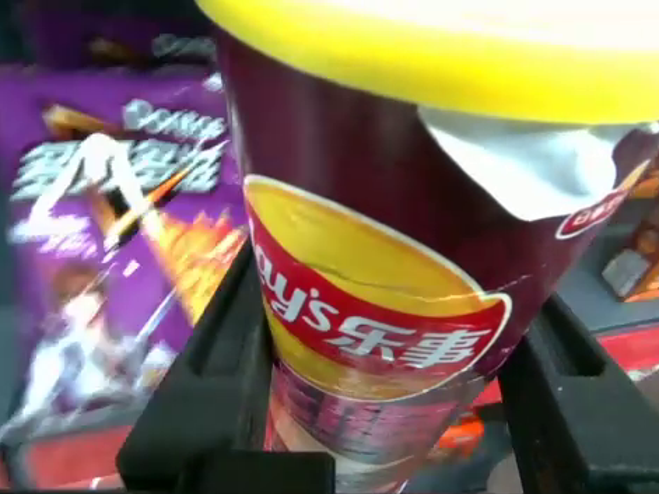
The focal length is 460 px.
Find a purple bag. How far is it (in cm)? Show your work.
Position in the image: (128, 233)
Endpoints: (100, 71), (128, 407)
Apparent size = sqrt((128 - 100)^2 + (407 - 71)^2) = 337 px
Physical size: about 22.6 cm
Depth = focal length * physical size / apparent size = 460 * 22.6 / 337 = 30.8 cm
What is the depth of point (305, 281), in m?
0.068
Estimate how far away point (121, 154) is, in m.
0.294
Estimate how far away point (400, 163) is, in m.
0.048
